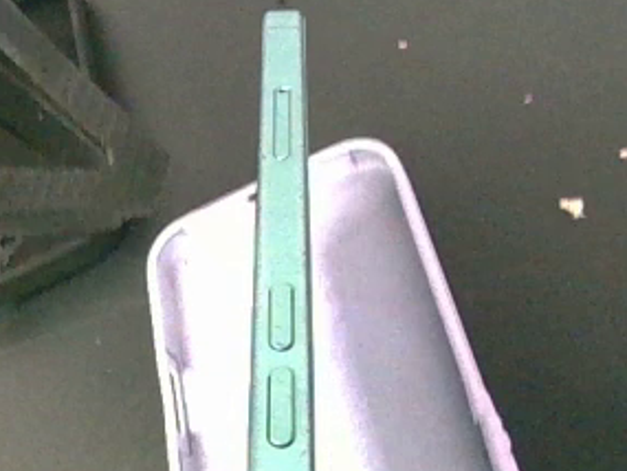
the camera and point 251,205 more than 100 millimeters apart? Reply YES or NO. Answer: YES
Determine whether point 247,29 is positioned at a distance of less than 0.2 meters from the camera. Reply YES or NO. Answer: NO
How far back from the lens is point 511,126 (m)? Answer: 0.229
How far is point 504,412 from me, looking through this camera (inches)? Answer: 7.4
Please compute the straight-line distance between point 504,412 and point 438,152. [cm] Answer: 7.6
